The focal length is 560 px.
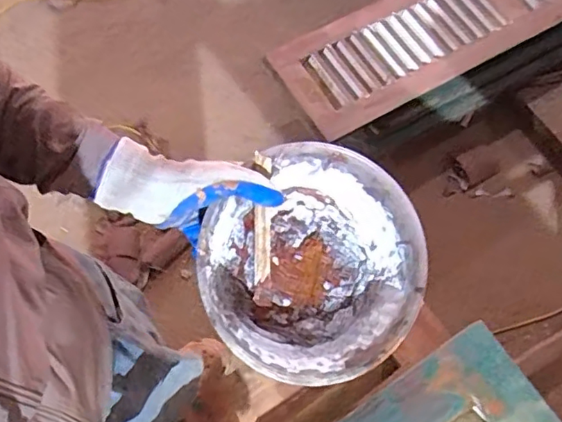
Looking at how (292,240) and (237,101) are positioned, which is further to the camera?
(237,101)

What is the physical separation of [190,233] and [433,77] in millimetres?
954

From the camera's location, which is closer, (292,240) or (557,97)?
(292,240)

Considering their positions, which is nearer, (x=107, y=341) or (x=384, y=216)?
(x=107, y=341)

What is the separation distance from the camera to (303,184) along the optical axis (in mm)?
565

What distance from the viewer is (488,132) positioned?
4.946 ft

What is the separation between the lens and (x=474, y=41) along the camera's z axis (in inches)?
53.79

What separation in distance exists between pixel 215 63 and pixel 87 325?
4.155 feet

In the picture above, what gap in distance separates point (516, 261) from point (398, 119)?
0.454 metres

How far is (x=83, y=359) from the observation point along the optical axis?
1.453ft

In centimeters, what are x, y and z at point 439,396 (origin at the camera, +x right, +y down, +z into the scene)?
(15.7, 18.4, 55.5)

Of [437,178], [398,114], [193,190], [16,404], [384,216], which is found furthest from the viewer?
[437,178]

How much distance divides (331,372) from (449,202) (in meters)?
1.046

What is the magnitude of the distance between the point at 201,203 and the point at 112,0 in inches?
56.97

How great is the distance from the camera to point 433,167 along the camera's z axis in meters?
1.470

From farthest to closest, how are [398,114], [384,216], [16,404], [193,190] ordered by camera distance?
[398,114]
[384,216]
[193,190]
[16,404]

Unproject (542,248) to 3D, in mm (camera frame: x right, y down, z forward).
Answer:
(646, 94, 1382)

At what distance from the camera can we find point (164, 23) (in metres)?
1.695

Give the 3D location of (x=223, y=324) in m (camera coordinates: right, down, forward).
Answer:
(-0.050, 0.099, 0.489)

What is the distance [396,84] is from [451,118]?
23.0 cm

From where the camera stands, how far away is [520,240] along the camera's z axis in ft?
4.585

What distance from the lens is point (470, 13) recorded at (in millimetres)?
1400

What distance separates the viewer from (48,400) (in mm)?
389
